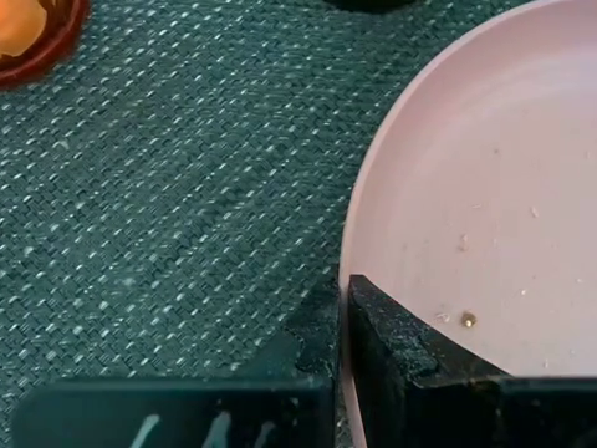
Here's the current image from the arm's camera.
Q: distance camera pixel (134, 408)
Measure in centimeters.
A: 3.5 centimeters.
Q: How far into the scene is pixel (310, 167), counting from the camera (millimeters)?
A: 138 millimeters.
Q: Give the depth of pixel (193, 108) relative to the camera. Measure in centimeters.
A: 13.9 centimeters.
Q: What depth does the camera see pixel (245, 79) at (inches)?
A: 5.6 inches.
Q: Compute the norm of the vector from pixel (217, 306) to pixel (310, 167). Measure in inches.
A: 2.2 inches.
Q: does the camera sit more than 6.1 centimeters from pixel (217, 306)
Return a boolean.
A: True
